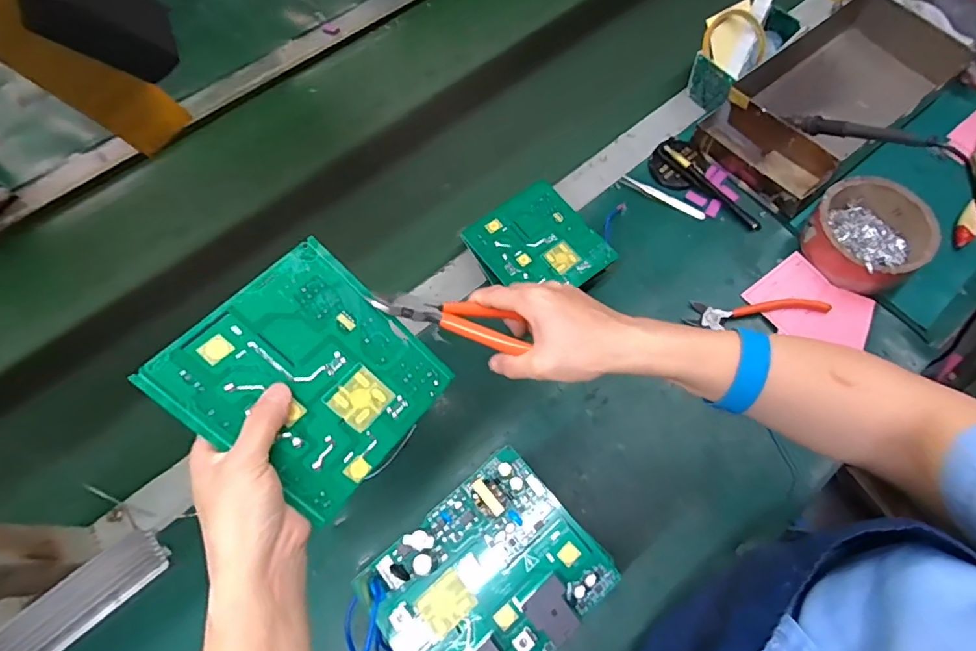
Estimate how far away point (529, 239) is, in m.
0.55
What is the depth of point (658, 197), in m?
0.62
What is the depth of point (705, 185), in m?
0.62
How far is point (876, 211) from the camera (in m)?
0.55
